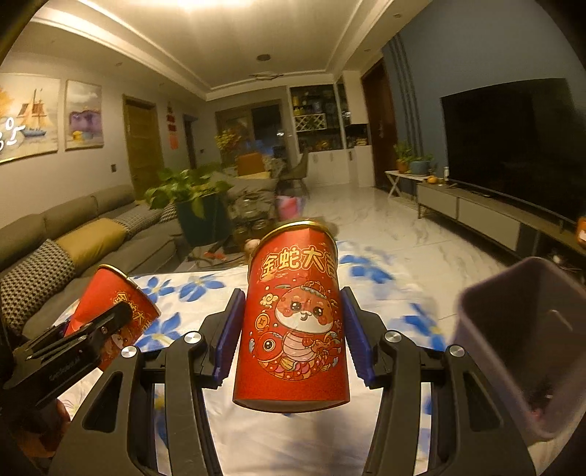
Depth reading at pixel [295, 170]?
3.60 m
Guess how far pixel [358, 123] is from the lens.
3.89 m
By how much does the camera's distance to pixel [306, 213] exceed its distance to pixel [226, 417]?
2.81 m
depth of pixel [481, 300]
0.21 m
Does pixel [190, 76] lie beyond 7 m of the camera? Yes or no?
No
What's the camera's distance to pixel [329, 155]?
4.62 m
